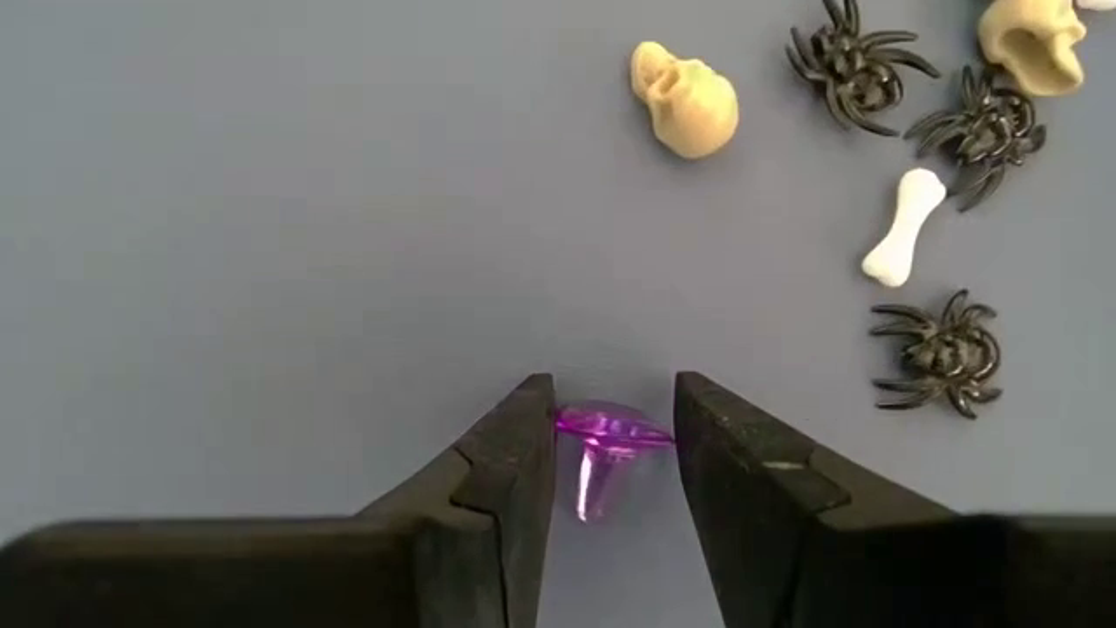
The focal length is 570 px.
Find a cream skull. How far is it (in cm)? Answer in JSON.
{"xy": [686, 100], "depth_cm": 10.3}
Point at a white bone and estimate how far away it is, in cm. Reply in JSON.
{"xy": [904, 227], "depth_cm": 11.7}
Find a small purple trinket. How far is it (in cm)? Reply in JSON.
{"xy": [600, 443], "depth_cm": 10.8}
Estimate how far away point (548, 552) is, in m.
0.11
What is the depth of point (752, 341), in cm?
11.6
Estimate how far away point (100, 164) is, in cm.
10.2
